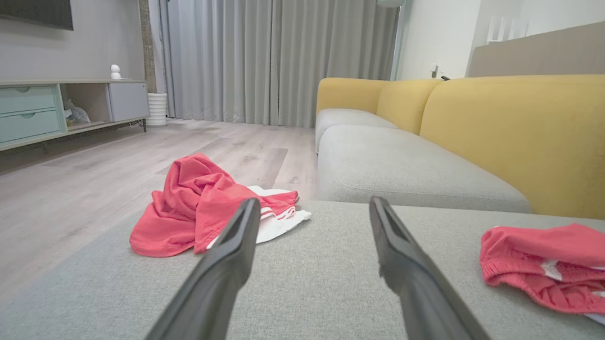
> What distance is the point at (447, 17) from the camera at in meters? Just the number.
2.08
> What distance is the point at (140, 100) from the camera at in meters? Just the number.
2.66
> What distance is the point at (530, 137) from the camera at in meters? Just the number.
0.81
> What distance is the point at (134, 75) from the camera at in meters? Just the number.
3.04
